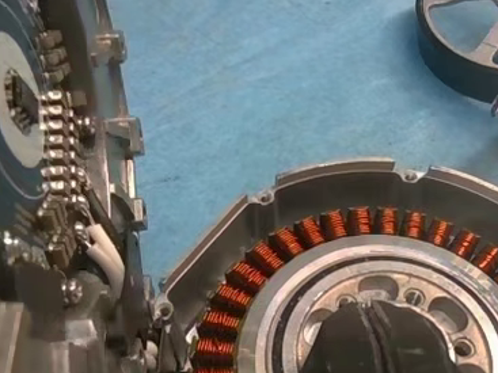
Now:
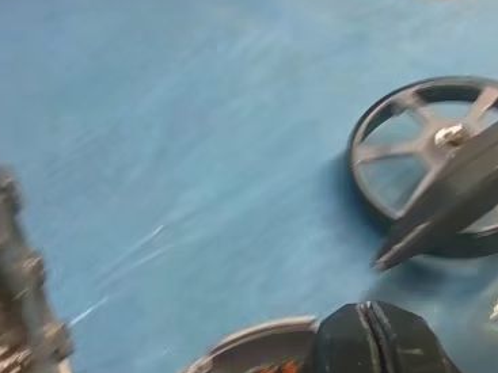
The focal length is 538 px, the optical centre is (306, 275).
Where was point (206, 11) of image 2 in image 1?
out of view
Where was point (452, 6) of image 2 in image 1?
out of view
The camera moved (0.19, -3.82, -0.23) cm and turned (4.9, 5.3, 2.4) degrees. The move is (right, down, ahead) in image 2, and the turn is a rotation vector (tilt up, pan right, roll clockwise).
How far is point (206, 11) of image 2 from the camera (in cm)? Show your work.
Same point in image 1: out of view, so can't triangulate
Depth by eye ≈ 28.6 cm
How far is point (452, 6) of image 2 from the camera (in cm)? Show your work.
Same point in image 1: out of view, so can't triangulate
Depth by eye ≈ 31.8 cm
